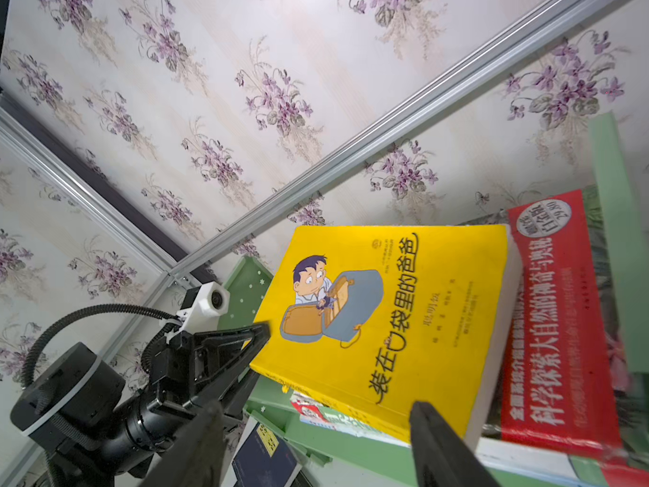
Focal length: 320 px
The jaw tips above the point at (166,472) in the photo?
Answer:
yes
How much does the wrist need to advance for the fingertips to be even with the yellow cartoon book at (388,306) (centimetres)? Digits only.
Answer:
13.1
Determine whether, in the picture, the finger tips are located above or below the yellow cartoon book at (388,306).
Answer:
below
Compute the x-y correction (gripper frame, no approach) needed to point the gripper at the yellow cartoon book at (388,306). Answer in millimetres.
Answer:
right: 57, down: 63
